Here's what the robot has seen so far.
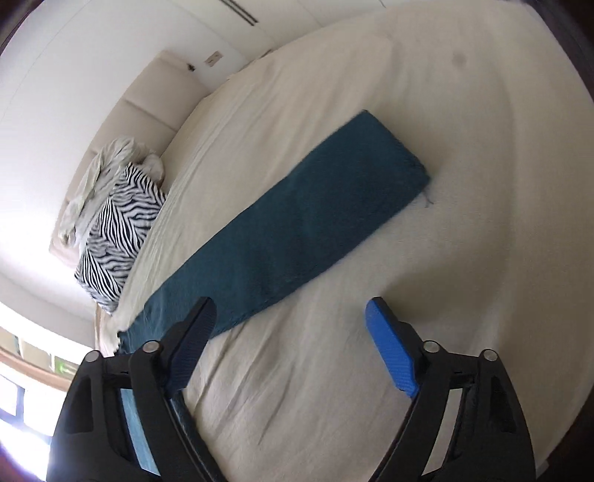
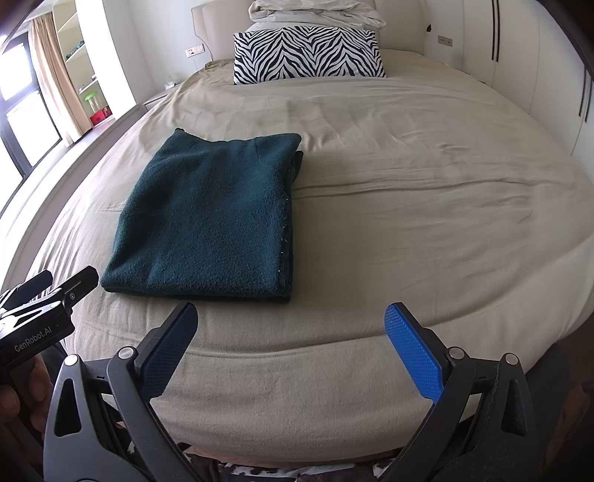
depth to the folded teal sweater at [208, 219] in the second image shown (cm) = 22.3
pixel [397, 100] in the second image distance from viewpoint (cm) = 45.8
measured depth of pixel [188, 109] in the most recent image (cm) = 59.5
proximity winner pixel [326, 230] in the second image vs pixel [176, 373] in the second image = pixel [176, 373] in the second image
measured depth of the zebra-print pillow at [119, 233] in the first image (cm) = 54.0
